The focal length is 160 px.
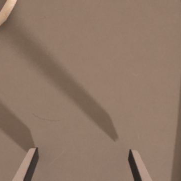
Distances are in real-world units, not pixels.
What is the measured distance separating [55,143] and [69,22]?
0.09 metres

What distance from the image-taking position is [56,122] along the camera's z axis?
108mm

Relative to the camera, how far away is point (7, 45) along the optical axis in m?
0.12

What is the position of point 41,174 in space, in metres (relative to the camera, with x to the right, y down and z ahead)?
(-0.030, 0.052, 0.099)

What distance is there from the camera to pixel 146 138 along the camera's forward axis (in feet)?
0.37

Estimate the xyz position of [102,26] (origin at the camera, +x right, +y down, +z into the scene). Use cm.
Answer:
(1.0, -5.1, 13.0)

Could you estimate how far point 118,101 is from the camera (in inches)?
4.59

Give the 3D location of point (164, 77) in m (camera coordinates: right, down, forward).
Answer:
(0.057, -0.010, 0.126)

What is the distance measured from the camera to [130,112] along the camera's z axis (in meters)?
0.12

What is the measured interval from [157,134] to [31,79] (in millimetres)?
97

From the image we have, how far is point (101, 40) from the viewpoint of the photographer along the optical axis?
12.7cm

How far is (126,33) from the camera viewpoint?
131 mm

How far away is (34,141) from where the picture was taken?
0.10m

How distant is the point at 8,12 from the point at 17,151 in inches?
3.94

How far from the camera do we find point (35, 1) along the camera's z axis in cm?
12.8
